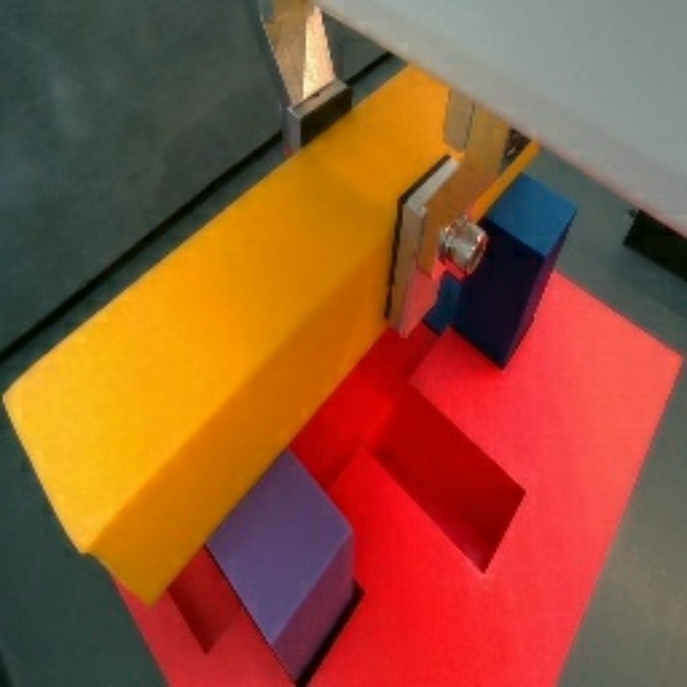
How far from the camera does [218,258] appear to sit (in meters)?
0.108

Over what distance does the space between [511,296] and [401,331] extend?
73 mm

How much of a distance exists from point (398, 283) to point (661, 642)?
0.192m

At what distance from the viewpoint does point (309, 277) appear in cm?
10.5

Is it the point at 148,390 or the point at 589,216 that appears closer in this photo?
the point at 148,390

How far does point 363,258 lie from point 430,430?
0.371ft

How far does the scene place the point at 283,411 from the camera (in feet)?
0.365

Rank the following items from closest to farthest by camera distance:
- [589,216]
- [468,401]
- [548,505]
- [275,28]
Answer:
[275,28] < [548,505] < [468,401] < [589,216]

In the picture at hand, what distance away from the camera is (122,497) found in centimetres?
8.0

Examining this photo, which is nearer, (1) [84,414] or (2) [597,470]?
(1) [84,414]

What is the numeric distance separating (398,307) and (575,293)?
14.5 cm

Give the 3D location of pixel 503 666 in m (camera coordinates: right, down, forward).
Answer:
(0.059, 0.084, 0.146)

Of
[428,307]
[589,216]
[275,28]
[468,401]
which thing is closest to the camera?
[275,28]

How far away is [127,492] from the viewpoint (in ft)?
0.265

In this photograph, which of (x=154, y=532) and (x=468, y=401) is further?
(x=468, y=401)

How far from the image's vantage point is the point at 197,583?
0.172m

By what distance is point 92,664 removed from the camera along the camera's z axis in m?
0.196

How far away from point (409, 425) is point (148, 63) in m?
0.286

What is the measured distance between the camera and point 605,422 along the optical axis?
188 millimetres

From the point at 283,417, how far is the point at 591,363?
16.5 centimetres

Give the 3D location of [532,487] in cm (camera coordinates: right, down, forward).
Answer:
(8.3, 4.4, 17.5)

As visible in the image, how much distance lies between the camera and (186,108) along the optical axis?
13.30 inches

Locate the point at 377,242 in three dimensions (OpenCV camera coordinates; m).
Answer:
(0.011, -0.021, 0.111)
